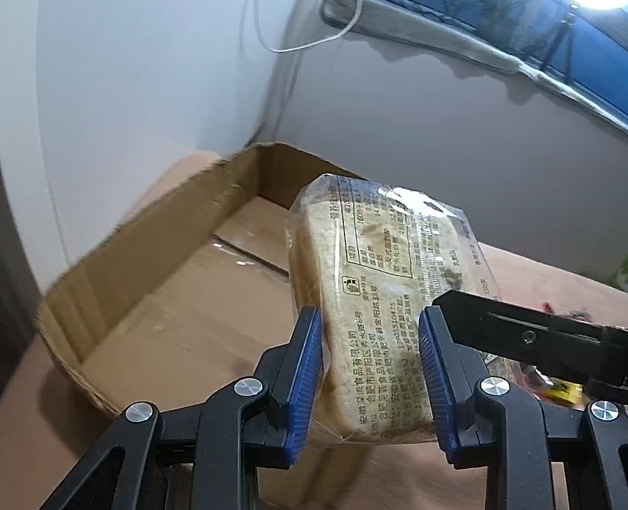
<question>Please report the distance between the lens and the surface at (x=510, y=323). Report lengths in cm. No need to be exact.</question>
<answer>Approximately 11 cm.</answer>
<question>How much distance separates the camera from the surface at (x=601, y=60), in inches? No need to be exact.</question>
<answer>Approximately 42 in.</answer>
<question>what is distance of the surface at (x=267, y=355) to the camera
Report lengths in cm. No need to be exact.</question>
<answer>Approximately 10 cm.</answer>
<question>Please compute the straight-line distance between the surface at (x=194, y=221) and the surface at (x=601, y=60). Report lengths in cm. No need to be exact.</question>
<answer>Approximately 172 cm.</answer>
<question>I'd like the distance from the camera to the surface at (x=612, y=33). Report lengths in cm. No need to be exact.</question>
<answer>Approximately 97 cm.</answer>
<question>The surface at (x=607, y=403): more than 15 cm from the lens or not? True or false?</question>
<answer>False.</answer>
